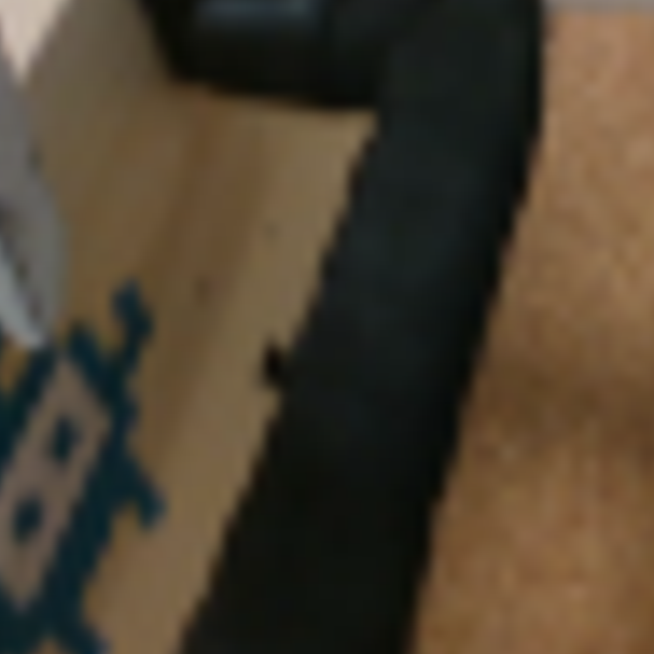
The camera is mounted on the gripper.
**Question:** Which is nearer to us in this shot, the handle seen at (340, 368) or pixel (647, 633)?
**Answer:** The handle seen at (340, 368)

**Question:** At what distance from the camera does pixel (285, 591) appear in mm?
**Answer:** Roughly 208 mm

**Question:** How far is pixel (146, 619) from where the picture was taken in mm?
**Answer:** Roughly 320 mm

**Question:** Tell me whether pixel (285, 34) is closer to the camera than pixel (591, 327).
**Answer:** Yes

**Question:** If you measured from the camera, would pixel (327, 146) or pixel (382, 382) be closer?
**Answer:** Pixel (382, 382)

